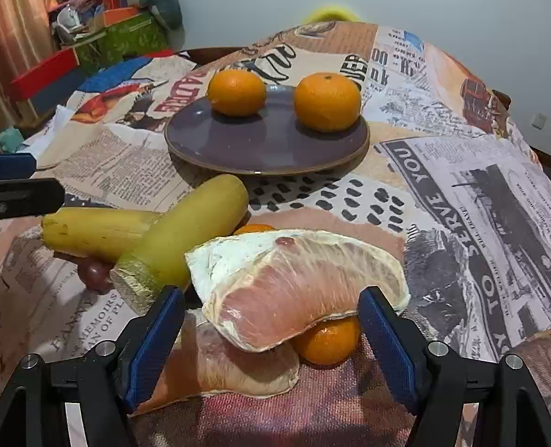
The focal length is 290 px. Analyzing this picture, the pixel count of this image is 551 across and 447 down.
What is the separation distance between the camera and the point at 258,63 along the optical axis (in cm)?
40.7

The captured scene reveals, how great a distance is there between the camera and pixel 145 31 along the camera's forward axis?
4.022ft

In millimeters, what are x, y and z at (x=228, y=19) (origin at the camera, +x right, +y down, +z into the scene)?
(-252, -1119, 1270)

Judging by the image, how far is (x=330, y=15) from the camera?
1103 millimetres

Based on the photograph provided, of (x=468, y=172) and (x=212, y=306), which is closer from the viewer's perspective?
(x=212, y=306)

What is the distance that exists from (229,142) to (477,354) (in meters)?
0.264

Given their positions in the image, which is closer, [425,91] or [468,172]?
[468,172]

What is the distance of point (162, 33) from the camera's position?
4.428 ft

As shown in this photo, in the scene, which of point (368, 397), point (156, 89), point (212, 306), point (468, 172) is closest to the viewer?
point (212, 306)

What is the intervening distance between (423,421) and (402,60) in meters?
0.579

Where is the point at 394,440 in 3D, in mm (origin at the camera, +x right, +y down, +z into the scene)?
(57, 104, 99)

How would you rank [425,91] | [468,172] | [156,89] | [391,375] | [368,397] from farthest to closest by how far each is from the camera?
[425,91]
[156,89]
[468,172]
[368,397]
[391,375]

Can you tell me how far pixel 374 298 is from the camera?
0.102 metres

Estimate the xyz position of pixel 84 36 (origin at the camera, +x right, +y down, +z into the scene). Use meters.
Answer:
(-1.042, -1.025, 1.054)

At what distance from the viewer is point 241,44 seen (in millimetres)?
1379

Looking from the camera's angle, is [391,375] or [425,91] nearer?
[391,375]

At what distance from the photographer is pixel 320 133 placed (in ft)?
0.881

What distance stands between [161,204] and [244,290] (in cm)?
14.1

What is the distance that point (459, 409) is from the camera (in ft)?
0.157

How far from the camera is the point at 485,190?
0.221 m

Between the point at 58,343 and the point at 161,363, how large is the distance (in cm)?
11.0

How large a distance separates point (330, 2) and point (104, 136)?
133.6 centimetres

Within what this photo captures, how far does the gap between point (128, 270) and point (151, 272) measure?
1.0 centimetres
